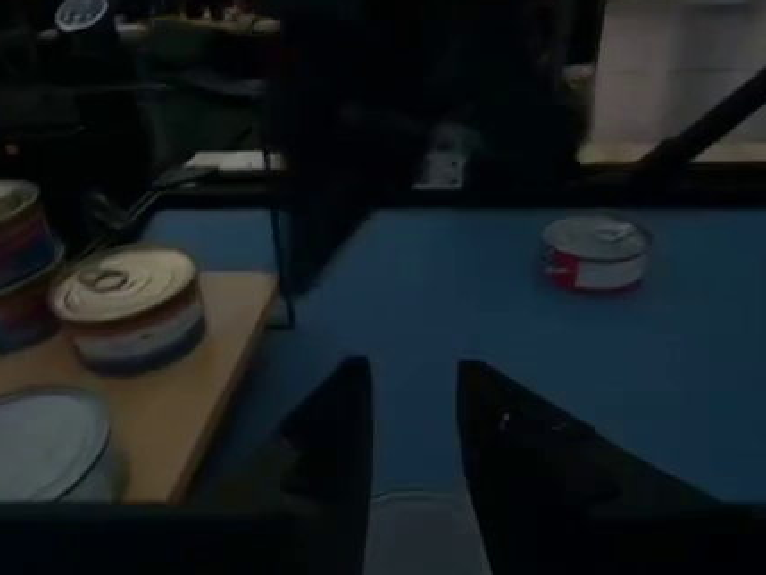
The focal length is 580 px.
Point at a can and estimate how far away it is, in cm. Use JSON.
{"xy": [125, 302], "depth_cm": 31.5}
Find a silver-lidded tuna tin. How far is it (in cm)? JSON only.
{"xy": [27, 450], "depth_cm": 24.1}
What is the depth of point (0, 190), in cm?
36.3
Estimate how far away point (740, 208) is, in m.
0.544
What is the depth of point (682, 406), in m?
0.338
